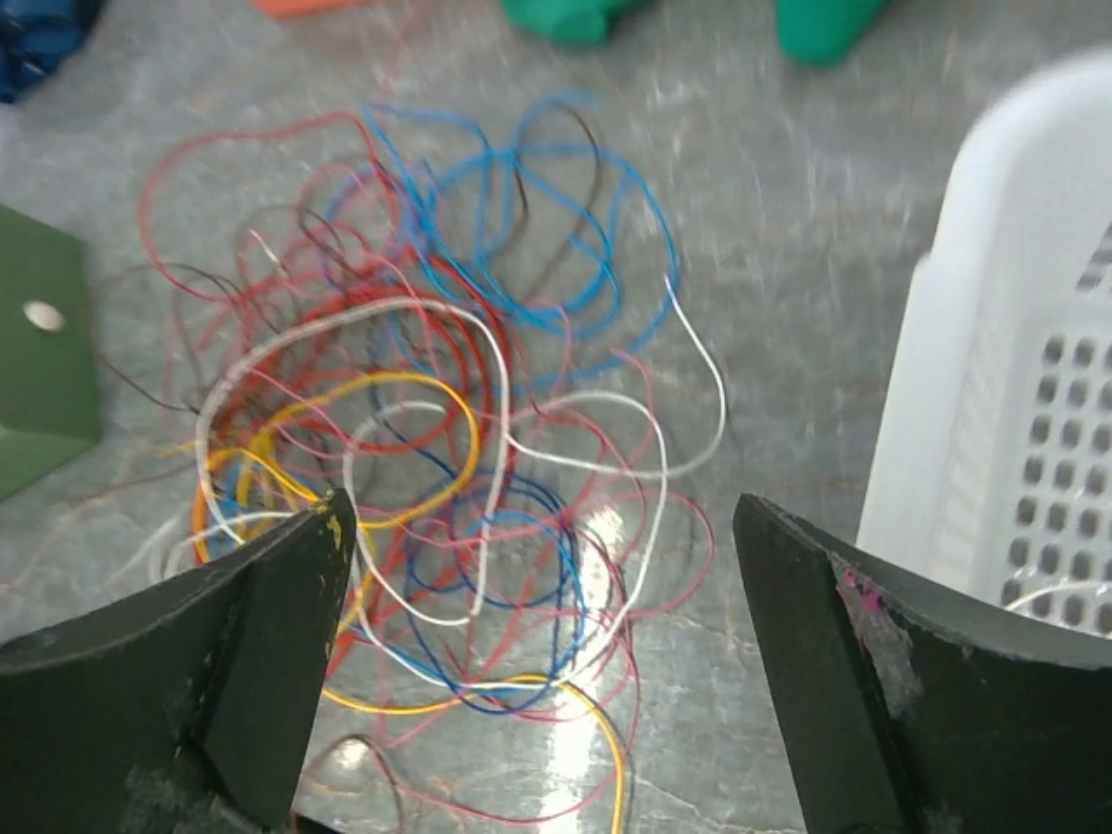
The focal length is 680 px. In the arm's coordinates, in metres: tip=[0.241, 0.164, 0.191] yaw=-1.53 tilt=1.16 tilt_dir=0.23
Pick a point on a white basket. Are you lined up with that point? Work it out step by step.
White basket: pixel (991, 482)
Where the gripper would land if lowered straight down: (705, 554)
Error right in the image ≈ 0.111 m
Error up in the image ≈ 0.021 m
Image right, in the arm's axes = (cos(yaw), sin(yaw)) = (cos(-1.53), sin(-1.53)) = (0.041, -0.999)
Image up, in the arm's axes = (-sin(yaw), cos(yaw)) = (0.999, 0.041)
Move = error right × image right + error up × image up = 0.111 × (0.041, -0.999) + 0.021 × (0.999, 0.041) = (0.026, -0.110) m
Target = tip + move = (0.241, 0.164) + (0.026, -0.110) = (0.267, 0.054) m
Distance to move = √(0.026² + (-0.110)²) = 0.113 m
Lined up (within 0.02 m)? 0.113 ≥ 0.02, so no
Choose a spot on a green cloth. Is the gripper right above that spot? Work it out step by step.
Green cloth: pixel (593, 25)
Where the gripper would land if lowered straight down: (705, 554)
Error right in the image ≈ -0.032 m
Error up in the image ≈ 0.269 m
Image right, in the arm's axes = (cos(yaw), sin(yaw)) = (cos(-1.53), sin(-1.53)) = (0.041, -0.999)
Image up, in the arm's axes = (-sin(yaw), cos(yaw)) = (0.999, 0.041)
Move = error right × image right + error up × image up = -0.032 × (0.041, -0.999) + 0.269 × (0.999, 0.041) = (0.267, 0.043) m
Target = tip + move = (0.241, 0.164) + (0.267, 0.043) = (0.508, 0.207) m
Distance to move = √(0.267² + 0.043²) = 0.270 m
Lined up (within 0.02 m)? 0.270 ≥ 0.02, so no
